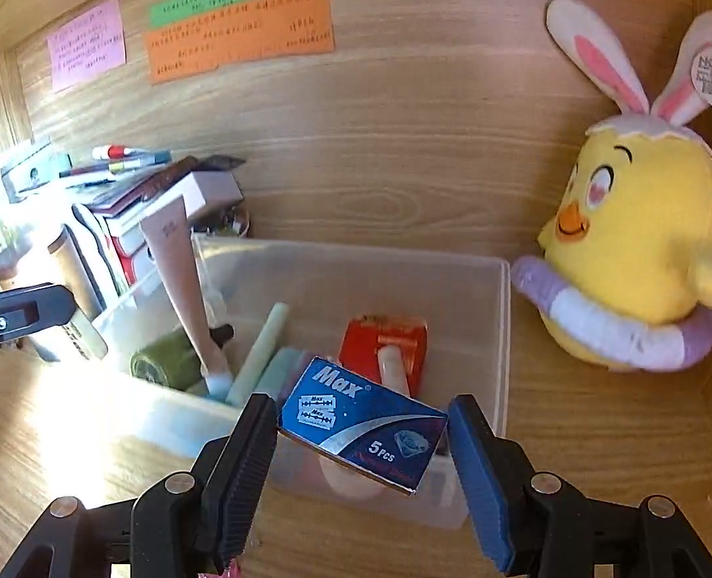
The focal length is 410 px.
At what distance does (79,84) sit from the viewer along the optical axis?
1.238 ft

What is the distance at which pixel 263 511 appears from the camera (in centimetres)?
20.4

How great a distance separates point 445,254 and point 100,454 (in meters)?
0.286

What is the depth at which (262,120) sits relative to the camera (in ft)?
1.205

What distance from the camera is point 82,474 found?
0.724 feet

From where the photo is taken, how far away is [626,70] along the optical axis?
0.217 meters

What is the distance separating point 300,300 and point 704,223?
29.5cm

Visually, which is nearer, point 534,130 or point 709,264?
point 709,264

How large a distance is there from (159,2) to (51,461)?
1.423 ft

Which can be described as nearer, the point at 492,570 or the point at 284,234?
the point at 492,570

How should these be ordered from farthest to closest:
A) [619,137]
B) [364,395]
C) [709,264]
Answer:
[619,137] → [709,264] → [364,395]

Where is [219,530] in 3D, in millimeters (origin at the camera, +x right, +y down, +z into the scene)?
(-27, 47, 67)

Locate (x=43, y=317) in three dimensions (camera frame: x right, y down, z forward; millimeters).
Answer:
(-136, 11, 139)

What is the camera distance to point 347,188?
38.6 cm

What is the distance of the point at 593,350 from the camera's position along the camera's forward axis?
7.94 inches

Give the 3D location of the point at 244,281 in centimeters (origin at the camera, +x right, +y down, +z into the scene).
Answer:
(-9.5, -0.7, 34.0)

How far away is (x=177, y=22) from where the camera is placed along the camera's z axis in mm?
319

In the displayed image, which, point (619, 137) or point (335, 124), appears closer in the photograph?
point (619, 137)

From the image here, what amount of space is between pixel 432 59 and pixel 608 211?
19.2 centimetres

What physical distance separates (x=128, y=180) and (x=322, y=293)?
22.0 centimetres

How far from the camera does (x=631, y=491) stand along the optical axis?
0.179 metres

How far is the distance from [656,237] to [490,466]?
18.4cm

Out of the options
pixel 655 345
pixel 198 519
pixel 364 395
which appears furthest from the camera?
pixel 655 345
